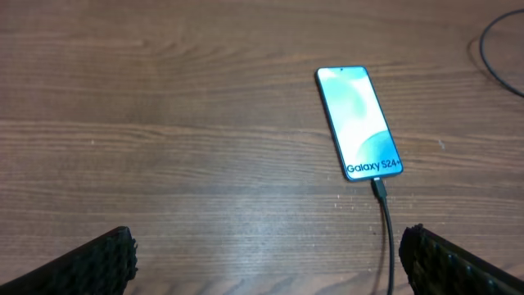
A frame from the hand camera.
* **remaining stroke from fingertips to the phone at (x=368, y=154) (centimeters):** 21
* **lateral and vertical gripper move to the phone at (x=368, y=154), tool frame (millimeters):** 126 to the right / 74 down
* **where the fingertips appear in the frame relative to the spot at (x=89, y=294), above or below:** above
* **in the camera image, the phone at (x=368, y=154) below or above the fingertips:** above
